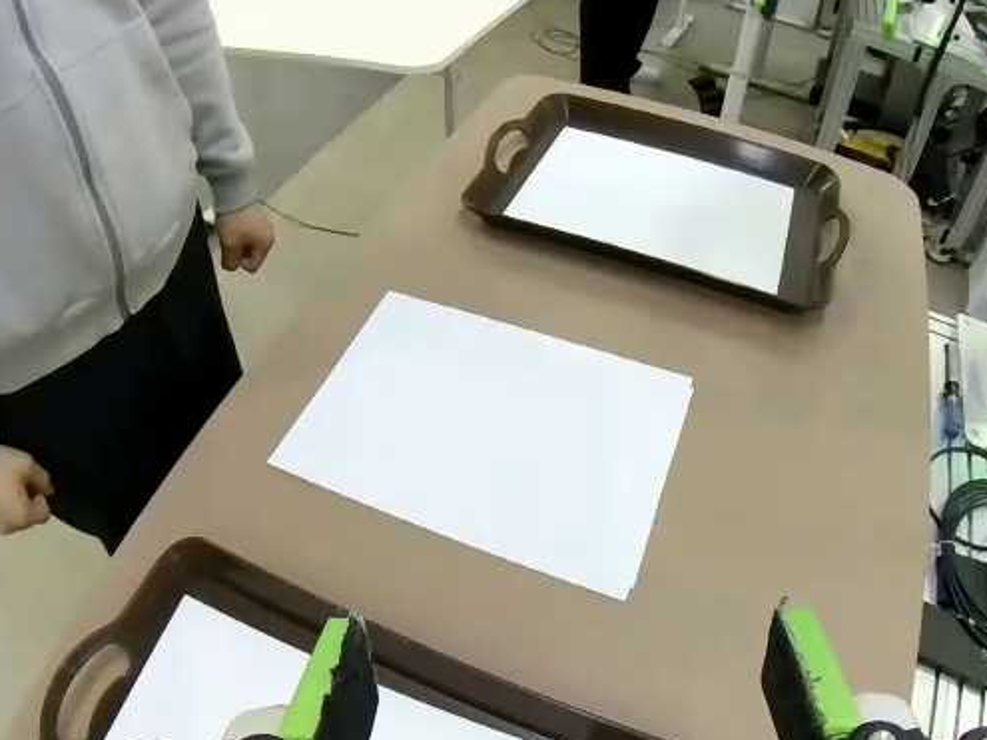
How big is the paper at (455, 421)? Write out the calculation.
Actual span ≈ 29.6 cm
Opposite edges: (327, 379), (661, 490)
Span in pixels = √((661 − 327)² + (490 − 379)²) = 352 px
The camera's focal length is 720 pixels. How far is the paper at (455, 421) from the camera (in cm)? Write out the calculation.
Distance = focal length × actual span ÷ span in pixels = 720 × 29.6 ÷ 352 = 60.5 cm
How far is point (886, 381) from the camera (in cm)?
64.7
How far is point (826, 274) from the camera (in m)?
0.69
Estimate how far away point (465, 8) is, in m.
1.16
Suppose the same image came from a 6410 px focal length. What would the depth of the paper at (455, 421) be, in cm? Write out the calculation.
Distance = focal length × actual span ÷ span in pixels = 6410 × 29.6 ÷ 352 = 539.0 cm
